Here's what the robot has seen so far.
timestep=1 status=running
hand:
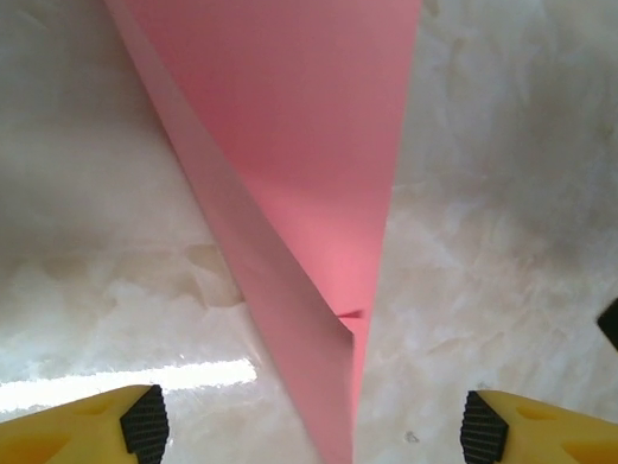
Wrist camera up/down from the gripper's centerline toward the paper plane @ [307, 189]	Up
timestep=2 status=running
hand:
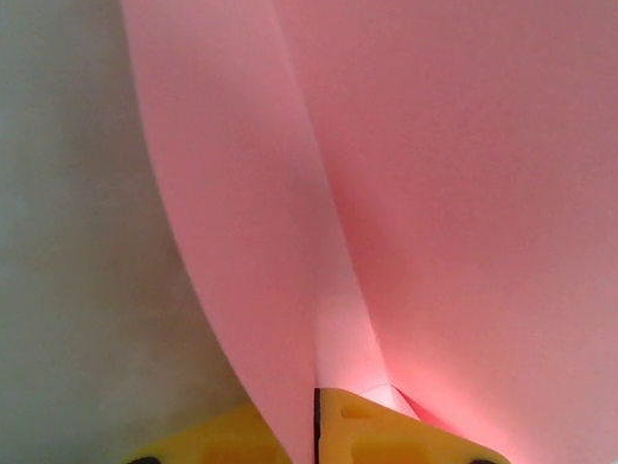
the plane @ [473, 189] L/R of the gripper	Right
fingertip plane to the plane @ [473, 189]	0.4 inches
